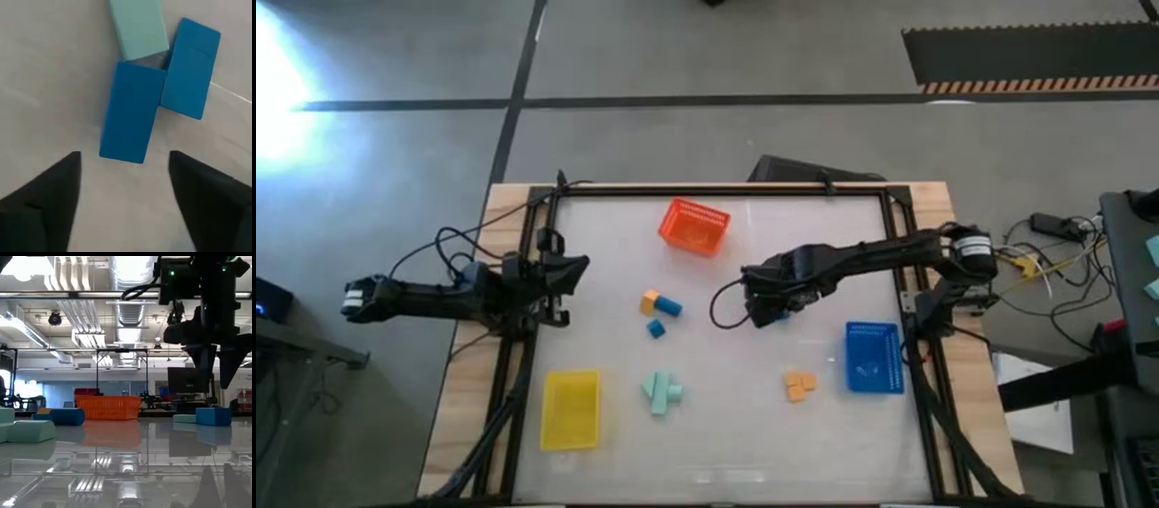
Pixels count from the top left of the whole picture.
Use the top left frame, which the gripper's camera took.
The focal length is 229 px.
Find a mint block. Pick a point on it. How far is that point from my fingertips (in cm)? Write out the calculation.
Where the fingertips would meet: pixel (131, 162), depth ≈ 10.9 cm
Mint block: pixel (139, 28), depth ≈ 14.7 cm
Ahead = object depth - fingertip depth = 14.7 - 10.9 = 3.8 cm
Right of the fingertips ≈ 0.9 cm
Down from the fingertips ≈ -8.0 cm
Distance = √(ahead² + right² + down²) = √(3.8² + 0.9² + (-8.0)²) = 8.9 cm
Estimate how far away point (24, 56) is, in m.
0.161
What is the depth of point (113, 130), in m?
0.129
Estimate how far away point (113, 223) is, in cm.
19.1
